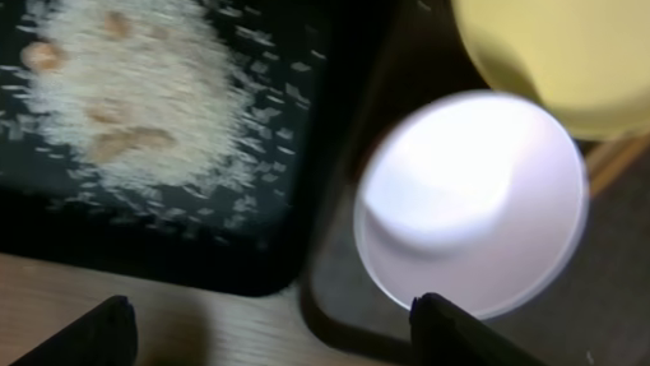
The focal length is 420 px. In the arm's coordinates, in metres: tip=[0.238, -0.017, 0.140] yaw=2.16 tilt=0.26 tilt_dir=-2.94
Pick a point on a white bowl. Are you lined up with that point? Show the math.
White bowl: at (469, 214)
Going straight down, the gripper lands at: (243, 174)
Gap right in the picture: about 0.138 m
Gap up in the picture: about -0.025 m
Picture right, in the arm's axes = (cos(yaw), sin(yaw)) = (cos(2.16), sin(2.16)) = (-0.556, 0.831)
Picture up, in the arm's axes = (-sin(yaw), cos(yaw)) = (-0.831, -0.556)
Move = gap right * picture right + gap up * picture up = 0.138 * (-0.556, 0.831) + (-0.025) * (-0.831, -0.556) = (-0.056, 0.129) m
Goal = tip + move = (0.238, -0.017) + (-0.056, 0.129) = (0.182, 0.112) m
Length of the move = sqrt((-0.056)^2 + 0.129^2) = 0.141 m
Lined up (within 0.02 m)? 0.141 >= 0.02, so no
